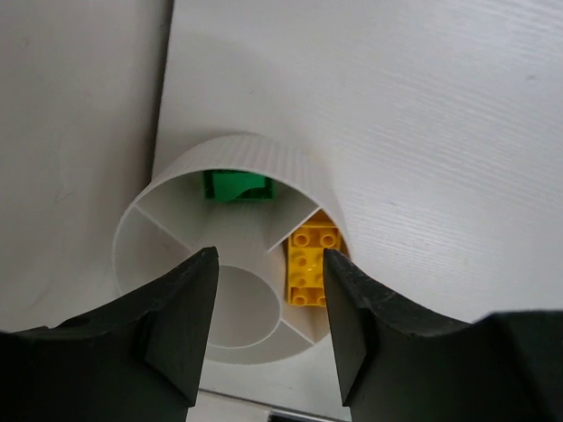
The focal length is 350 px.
Let me know the depth of pixel <42, 12>. I need it in m. No need to be exact. Use a full sentence. -> Seen from the camera, pixel <42, 12> lies at a depth of 0.14 metres.
Out of pixel <521, 267> and pixel <286, 104>, which one is the farther away? Use a full sentence. -> Comparing pixel <521, 267> with pixel <286, 104>, the object at greater depth is pixel <521, 267>.
camera distance: pixel <113, 148> less than pixel <102, 281>? -> Yes
Based on this photo, what's the distance between pixel <102, 281> and pixel <319, 358> in m? No need to be exact. Use a full sentence. -> A straight line from pixel <102, 281> to pixel <319, 358> would be 0.23 metres long.
Could you check if pixel <319, 358> is closer to the camera than 0.65 metres? -> Yes
